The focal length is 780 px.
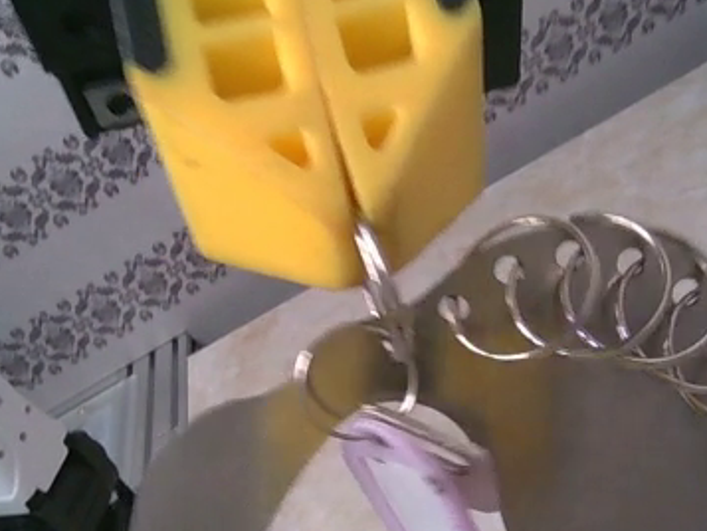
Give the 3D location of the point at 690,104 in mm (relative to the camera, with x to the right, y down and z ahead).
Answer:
(314, -149, 726)

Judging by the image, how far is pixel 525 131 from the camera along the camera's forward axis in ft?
2.69

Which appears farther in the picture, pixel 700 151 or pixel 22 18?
pixel 700 151

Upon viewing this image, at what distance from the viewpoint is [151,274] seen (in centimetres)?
82.3

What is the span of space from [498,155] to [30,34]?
705 mm

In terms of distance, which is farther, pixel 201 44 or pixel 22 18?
pixel 22 18

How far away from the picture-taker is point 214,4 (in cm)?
11.9

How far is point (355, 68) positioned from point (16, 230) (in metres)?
0.73

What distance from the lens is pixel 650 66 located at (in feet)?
2.67

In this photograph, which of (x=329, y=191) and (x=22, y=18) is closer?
(x=329, y=191)

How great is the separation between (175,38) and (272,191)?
1.05 inches

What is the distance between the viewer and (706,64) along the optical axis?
0.76m

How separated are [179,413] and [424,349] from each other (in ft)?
2.20

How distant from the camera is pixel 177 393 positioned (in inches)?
30.65

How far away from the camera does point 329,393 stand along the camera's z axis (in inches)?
4.33

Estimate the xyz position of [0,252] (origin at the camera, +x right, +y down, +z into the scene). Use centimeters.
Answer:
(-34.4, -1.1, 78.4)

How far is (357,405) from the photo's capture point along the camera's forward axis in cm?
11.1
